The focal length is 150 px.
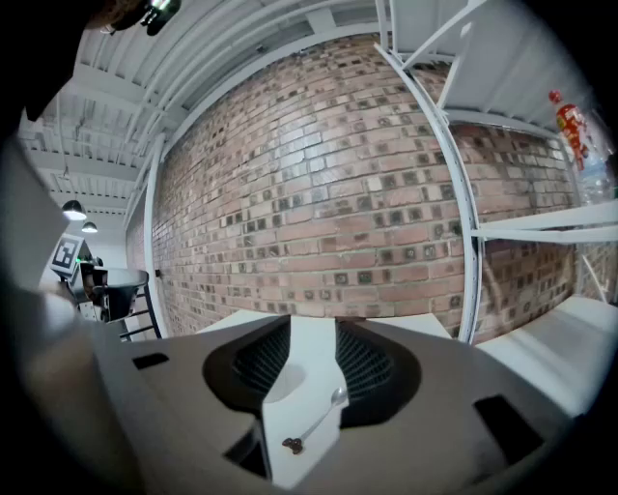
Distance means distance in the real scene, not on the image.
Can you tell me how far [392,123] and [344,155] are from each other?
0.753 feet

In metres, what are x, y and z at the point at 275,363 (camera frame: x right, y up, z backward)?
(-0.023, -0.083, -0.084)

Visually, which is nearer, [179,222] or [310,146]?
[310,146]

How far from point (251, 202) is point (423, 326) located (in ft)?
2.60

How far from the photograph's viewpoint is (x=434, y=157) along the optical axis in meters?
0.36

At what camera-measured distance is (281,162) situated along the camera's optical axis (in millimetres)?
570

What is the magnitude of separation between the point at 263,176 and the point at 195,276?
80.3 centimetres

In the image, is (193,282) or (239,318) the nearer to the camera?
(239,318)

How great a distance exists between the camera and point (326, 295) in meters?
0.51

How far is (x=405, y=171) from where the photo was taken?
401 millimetres

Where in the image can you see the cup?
(278,385)

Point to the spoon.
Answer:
(316, 424)

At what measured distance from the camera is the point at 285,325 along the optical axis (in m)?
0.10

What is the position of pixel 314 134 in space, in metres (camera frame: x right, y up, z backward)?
(0.022, 0.442, -0.513)

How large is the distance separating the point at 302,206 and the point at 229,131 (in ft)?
2.47

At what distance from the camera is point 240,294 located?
663 mm

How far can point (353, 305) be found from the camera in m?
0.47

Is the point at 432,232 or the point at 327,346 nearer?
the point at 327,346

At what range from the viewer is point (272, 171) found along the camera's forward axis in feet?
1.92
